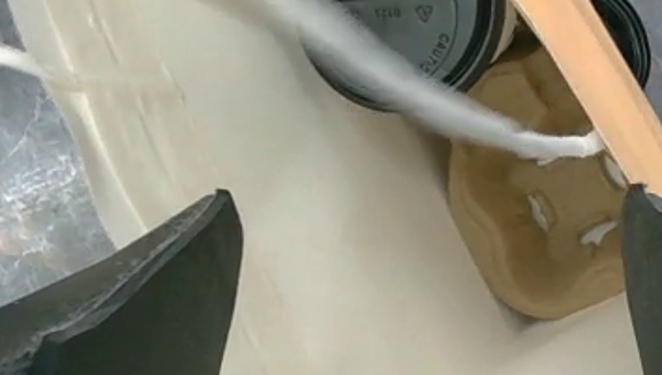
What is the depth value of the spot at pixel x=17, y=269? Report lengths in inches. Tell me briefly. Answer: The camera is 16.1 inches from the spot at pixel x=17, y=269.
What is the depth value of the spot at pixel x=23, y=368? Report lengths in inches. Tell me briefly. Answer: The camera is 3.1 inches from the spot at pixel x=23, y=368.
What is the depth value of the spot at pixel x=117, y=291? Report lengths in inches. Tell me briefly. Answer: The camera is 4.0 inches from the spot at pixel x=117, y=291.
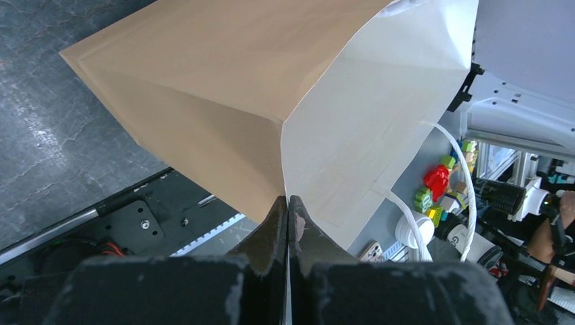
What is the depth value of the spot at pixel x=546, y=163? Report lengths in inches. Tell me briefly. Answer: The camera is 49.7 inches from the spot at pixel x=546, y=163.
What is the depth value of the spot at pixel x=481, y=139? Report lengths in inches. Tell me briefly. Answer: The camera is 31.9 inches from the spot at pixel x=481, y=139.
What is the depth value of the spot at pixel x=497, y=110? Report lengths in inches. Tell me briefly. Answer: The camera is 18.3 inches from the spot at pixel x=497, y=110.
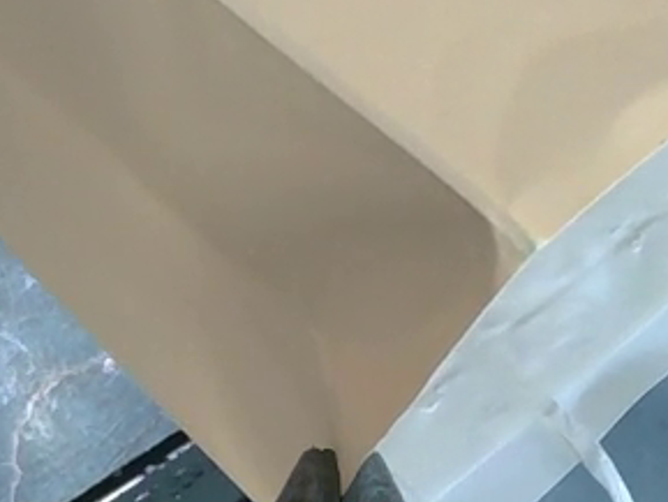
What is the depth value of the spot at pixel x=262, y=239? Report lengths in inches. Tell me briefly. Answer: The camera is 4.8 inches from the spot at pixel x=262, y=239.
What is the depth value of the spot at pixel x=375, y=77? Report lengths in inches. Tell me briefly. Answer: The camera is 4.0 inches from the spot at pixel x=375, y=77.
What is the depth value of the spot at pixel x=63, y=329? Report lengths in inches. Tell me briefly. Answer: The camera is 14.7 inches from the spot at pixel x=63, y=329.
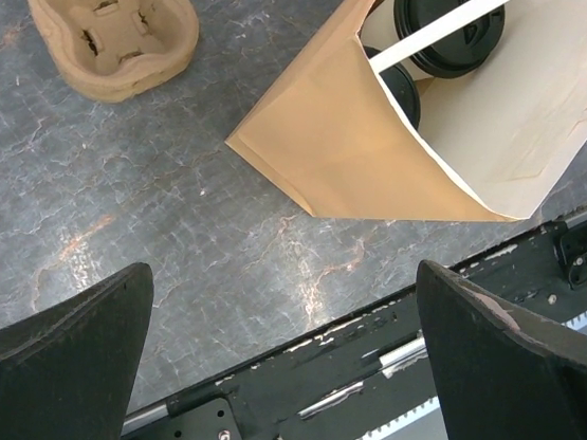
What is the depth value of the spot at pixel x=283, y=148? Report lengths in inches. Tell me briefly. Answer: The camera is 12.5 inches from the spot at pixel x=283, y=148.
What is the depth value of the spot at pixel x=213, y=16? Report lengths in inches. Tell me briefly. Answer: The camera is 16.4 inches from the spot at pixel x=213, y=16.
What is the depth value of the spot at pixel x=523, y=434? Report lengths in inches. Tell me briefly. Answer: The camera is 3.3 inches from the spot at pixel x=523, y=434.
